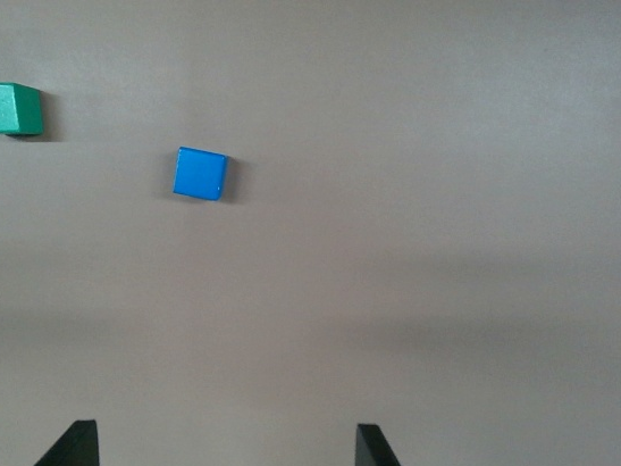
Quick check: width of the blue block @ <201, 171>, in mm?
52

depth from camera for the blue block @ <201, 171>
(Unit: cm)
46.7

